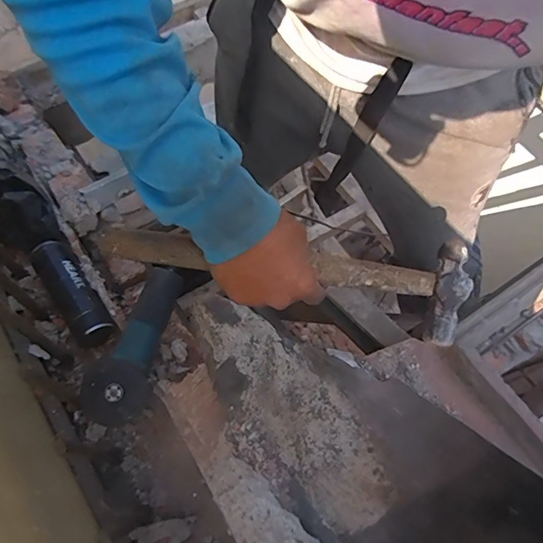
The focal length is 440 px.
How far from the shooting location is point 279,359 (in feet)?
1.706

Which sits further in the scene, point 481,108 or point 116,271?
point 116,271

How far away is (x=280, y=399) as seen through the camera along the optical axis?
1.598 ft

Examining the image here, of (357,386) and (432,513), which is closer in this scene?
(432,513)

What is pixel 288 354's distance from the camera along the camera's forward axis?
0.524m

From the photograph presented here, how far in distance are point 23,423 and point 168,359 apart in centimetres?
28.1

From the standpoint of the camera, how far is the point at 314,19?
40.3cm

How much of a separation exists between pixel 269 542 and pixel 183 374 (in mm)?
448

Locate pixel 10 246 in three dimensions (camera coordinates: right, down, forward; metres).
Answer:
(-0.534, -0.050, 0.885)

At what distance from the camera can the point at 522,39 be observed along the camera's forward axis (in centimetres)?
32.2

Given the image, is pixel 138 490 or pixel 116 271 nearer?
pixel 138 490

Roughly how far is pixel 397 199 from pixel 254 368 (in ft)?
1.176

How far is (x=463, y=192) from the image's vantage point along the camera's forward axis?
2.048 feet

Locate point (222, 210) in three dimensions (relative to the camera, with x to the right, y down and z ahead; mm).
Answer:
(-36, -44, 325)

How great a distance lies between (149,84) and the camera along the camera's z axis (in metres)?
0.301

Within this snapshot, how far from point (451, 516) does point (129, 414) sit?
19.58 inches

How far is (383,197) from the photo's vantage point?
2.337 ft

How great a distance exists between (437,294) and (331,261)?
104mm

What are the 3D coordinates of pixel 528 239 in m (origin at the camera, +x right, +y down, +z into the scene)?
(1.306, -0.158, 2.350)

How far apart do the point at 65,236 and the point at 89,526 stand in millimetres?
545

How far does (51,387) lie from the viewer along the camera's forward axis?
2.593 feet

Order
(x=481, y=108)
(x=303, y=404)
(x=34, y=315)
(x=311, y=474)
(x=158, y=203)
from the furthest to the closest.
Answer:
(x=34, y=315), (x=481, y=108), (x=303, y=404), (x=311, y=474), (x=158, y=203)

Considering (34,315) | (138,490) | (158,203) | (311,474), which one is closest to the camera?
(158,203)
